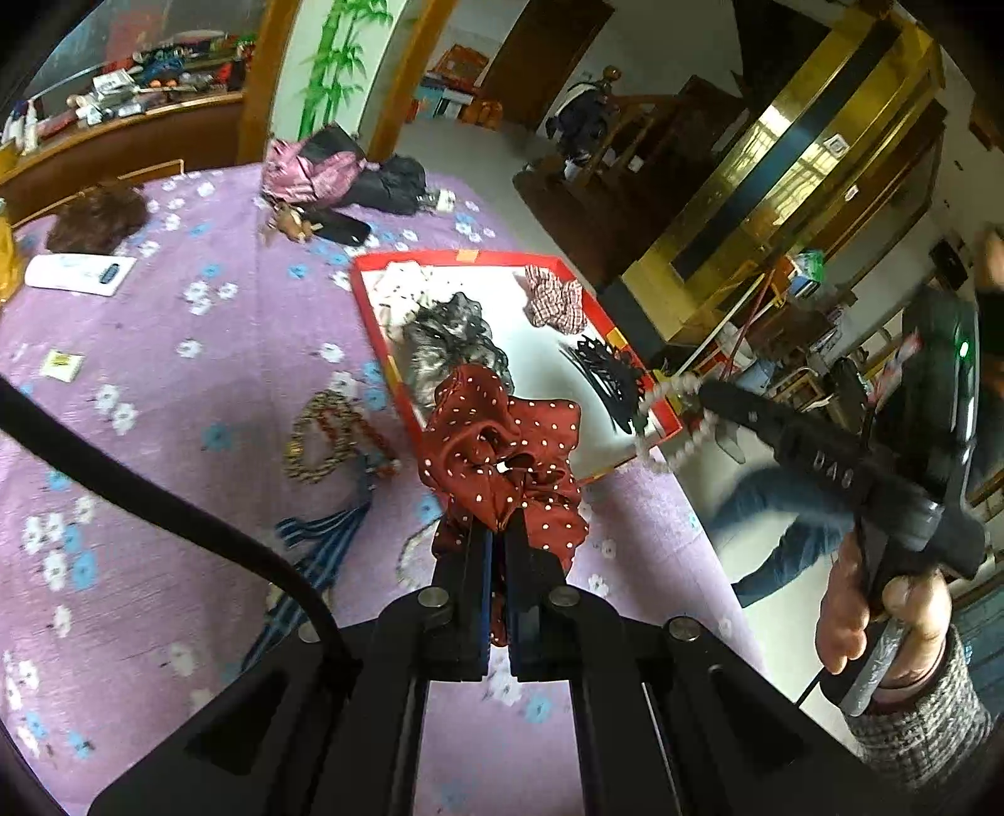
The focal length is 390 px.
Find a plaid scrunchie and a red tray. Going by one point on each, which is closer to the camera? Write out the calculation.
Plaid scrunchie: pixel (556, 302), depth: about 39.8 cm
Red tray: pixel (368, 314), depth: about 31.1 cm
Compare the depths: 31.1 < 39.8
Closer: red tray
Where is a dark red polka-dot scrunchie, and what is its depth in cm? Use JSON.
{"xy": [502, 446], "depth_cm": 12.3}
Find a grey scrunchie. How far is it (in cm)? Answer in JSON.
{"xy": [452, 339], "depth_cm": 26.9}
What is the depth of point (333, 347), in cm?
30.2
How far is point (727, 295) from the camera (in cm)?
156.0
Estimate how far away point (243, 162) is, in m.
0.458
